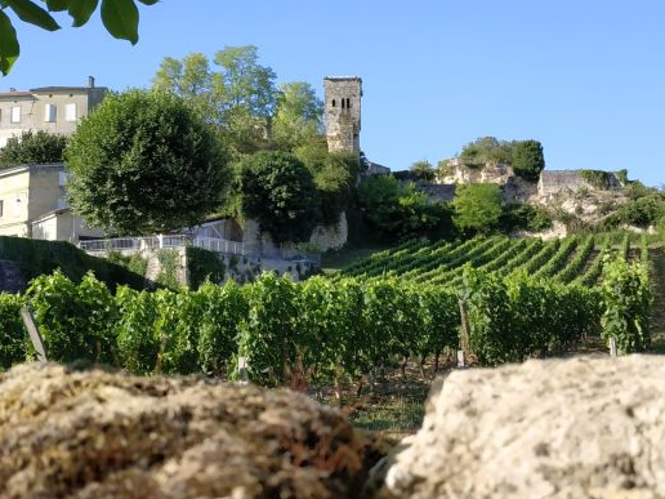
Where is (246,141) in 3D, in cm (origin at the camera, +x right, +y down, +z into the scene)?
(-641, -814, 7121)

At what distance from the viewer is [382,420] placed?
1390 cm

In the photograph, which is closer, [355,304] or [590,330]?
[355,304]

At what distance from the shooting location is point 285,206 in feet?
184

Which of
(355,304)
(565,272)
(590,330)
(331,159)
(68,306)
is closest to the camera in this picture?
(68,306)

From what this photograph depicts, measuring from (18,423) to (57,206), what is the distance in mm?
52293

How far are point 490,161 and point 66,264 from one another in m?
48.7

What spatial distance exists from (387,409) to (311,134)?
60.2 m

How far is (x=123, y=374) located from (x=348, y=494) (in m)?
0.63

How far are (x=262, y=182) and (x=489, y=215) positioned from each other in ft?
72.5

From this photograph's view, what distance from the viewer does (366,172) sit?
76960 mm

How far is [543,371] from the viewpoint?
189 centimetres

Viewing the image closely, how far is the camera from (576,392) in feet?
5.72

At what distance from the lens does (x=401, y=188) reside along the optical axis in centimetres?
7016

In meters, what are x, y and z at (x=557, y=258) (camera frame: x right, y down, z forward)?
(13.95, 0.56, 57.86)

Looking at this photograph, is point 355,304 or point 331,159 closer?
point 355,304

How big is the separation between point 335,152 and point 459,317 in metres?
45.7

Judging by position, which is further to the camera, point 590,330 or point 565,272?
point 565,272

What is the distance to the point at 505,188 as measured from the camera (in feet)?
251

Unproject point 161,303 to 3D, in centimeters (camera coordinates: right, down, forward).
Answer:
(-300, 95, 1687)

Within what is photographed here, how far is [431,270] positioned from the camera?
52.6 metres

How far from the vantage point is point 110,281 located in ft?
125

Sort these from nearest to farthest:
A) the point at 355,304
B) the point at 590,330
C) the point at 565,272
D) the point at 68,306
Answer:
1. the point at 68,306
2. the point at 355,304
3. the point at 590,330
4. the point at 565,272
